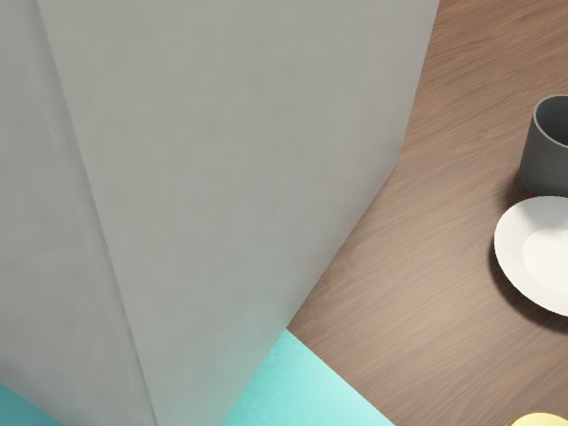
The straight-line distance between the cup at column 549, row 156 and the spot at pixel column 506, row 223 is 8.3 cm.
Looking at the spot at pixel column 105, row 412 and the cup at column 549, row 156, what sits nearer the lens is the spot at pixel column 105, row 412.
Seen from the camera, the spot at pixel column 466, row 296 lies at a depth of 70.6 cm.
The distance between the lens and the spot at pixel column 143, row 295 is 34.9 cm.
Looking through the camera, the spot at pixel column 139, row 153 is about 28.4 cm away.
